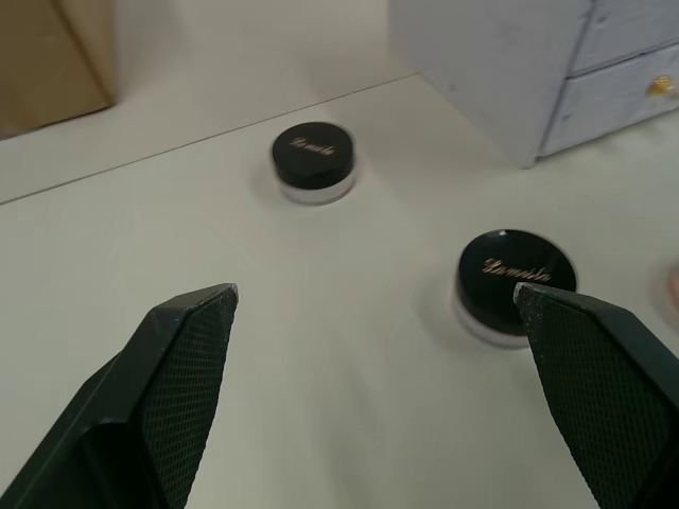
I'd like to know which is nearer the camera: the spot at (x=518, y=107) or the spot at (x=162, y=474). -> spot at (x=162, y=474)
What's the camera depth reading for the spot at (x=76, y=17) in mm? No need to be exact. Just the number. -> 303
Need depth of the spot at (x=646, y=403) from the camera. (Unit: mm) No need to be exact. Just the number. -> 61
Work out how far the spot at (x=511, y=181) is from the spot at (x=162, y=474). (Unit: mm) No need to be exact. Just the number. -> 259
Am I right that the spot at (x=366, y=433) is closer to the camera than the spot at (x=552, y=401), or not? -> Nope.
